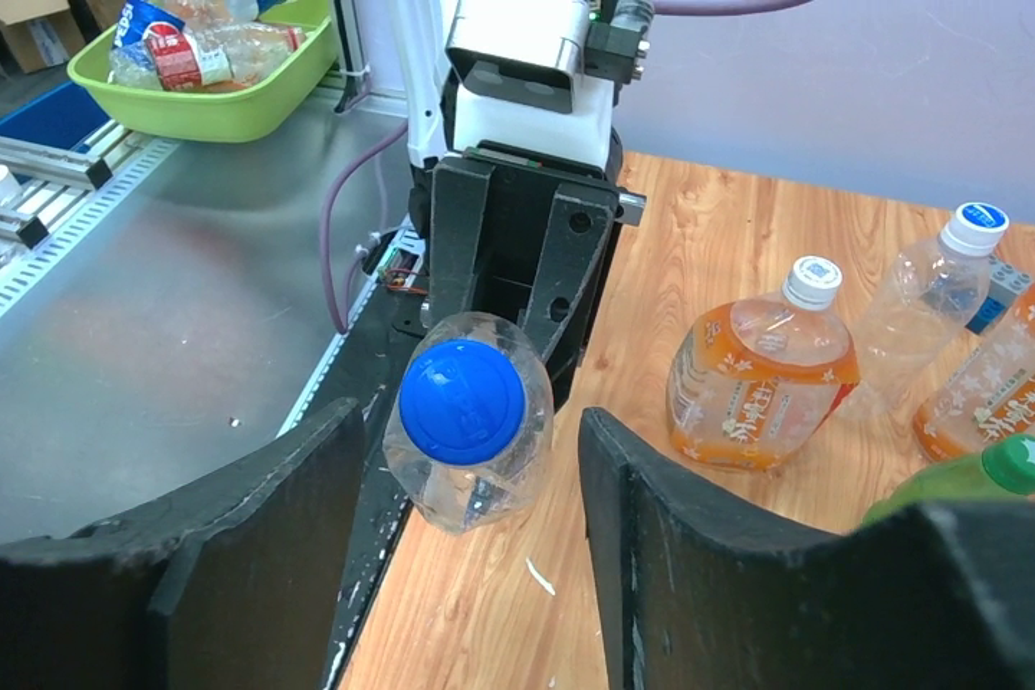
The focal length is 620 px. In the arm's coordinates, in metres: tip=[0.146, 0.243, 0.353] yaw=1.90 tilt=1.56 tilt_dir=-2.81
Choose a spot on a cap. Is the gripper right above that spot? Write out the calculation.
Cap: pixel (460, 388)
Going straight down, the gripper lands at: (469, 416)
Error right in the picture ≈ -0.002 m
Error up in the picture ≈ 0.000 m
Picture right, in the arm's axes = (cos(yaw), sin(yaw)) = (cos(1.90), sin(1.90)) = (-0.323, 0.946)
Picture up, in the arm's axes = (-sin(yaw), cos(yaw)) = (-0.946, -0.323)
Move = error right * picture right + error up * picture up = -0.002 * (-0.323, 0.946) + 0.000 * (-0.946, -0.323) = (0.001, -0.002) m
New position = tip + move = (0.146, 0.243) + (0.001, -0.002) = (0.147, 0.241) m
Distance to move = sqrt(0.001^2 + (-0.002)^2) = 0.002 m
Lined up (within 0.02 m)? 0.002 < 0.02, so yes
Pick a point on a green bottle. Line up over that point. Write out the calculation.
Green bottle: pixel (1005, 473)
Going straight down, the gripper lands at: (469, 416)
Error right in the picture ≈ 0.305 m
Error up in the picture ≈ 0.083 m, after correcting for the viewing angle (in raw pixels, the point is below the landing spot)
Picture right, in the arm's axes = (cos(yaw), sin(yaw)) = (cos(1.90), sin(1.90)) = (-0.323, 0.946)
Picture up, in the arm's axes = (-sin(yaw), cos(yaw)) = (-0.946, -0.323)
Move = error right * picture right + error up * picture up = 0.305 * (-0.323, 0.946) + 0.083 * (-0.946, -0.323) = (-0.177, 0.262) m
New position = tip + move = (0.146, 0.243) + (-0.177, 0.262) = (-0.031, 0.505) m
Distance to move = sqrt((-0.177)^2 + 0.262^2) = 0.316 m
Lined up already (within 0.02 m)? 0.316 >= 0.02, so no
